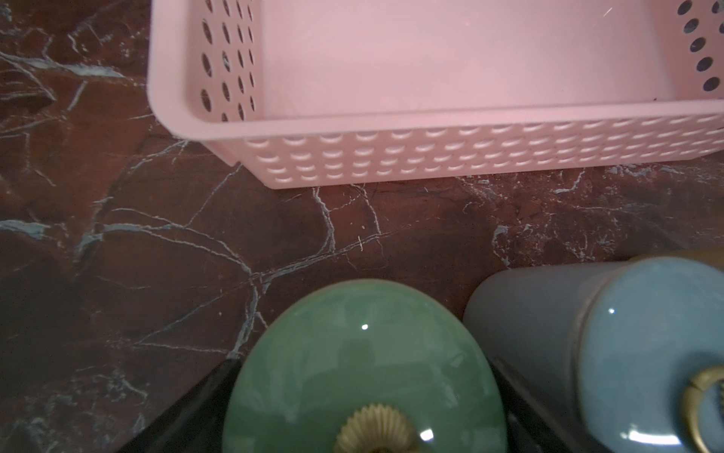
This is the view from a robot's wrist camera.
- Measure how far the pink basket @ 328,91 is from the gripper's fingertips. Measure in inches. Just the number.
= 6.4
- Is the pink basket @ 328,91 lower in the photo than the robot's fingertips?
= no
